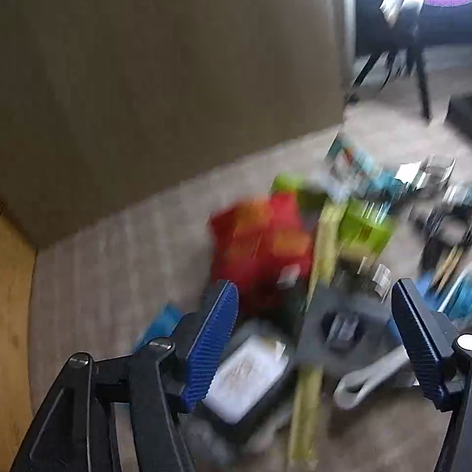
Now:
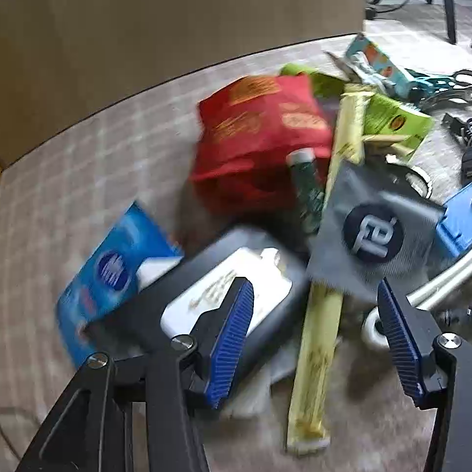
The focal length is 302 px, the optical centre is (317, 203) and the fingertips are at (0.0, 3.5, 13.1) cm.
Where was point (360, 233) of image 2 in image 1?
[333, 324]
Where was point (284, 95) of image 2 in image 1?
[274, 222]
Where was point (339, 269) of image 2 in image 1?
[319, 351]
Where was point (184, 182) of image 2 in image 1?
[204, 284]
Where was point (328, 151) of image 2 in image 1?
[309, 268]
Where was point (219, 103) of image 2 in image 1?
[225, 223]
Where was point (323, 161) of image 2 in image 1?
[305, 276]
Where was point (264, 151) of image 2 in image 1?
[261, 271]
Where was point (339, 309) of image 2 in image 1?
[320, 380]
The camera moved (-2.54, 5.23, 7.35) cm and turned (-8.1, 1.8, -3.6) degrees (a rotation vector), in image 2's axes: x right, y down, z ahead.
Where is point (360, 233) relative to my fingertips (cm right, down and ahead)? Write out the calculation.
Match in image 1: (333, 324)
Lens distortion: too large to triangulate
Estimated depth ≈ 17.0 cm
Right of the camera = (x − centre x) × depth ÷ focal length = (360 − 317) × 17.0 ÷ 302 = 2.4 cm
Down from the camera = (y − centre y) × depth ÷ focal length = (233 − 203) × 17.0 ÷ 302 = 1.7 cm
From the fingertips = (right, down, depth) − fingertips = (2.4, 1.7, 17.0) − (0.0, 3.5, 13.1) = (2.4, -1.8, 3.9) cm
Between the fingers? no
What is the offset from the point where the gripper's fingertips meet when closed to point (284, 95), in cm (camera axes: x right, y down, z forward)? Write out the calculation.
Match in image 1: (274, 222)
Lens distortion: too large to triangulate
Estimated depth ≈ 20.5 cm
Right of the camera ≈ -2.3 cm
Down from the camera ≈ -7.8 cm
From the fingertips = (right, down, depth) − fingertips = (-2.3, -7.8, 20.5) − (0.0, 3.5, 13.1) = (-2.3, -11.3, 7.4) cm
Between the fingers? no
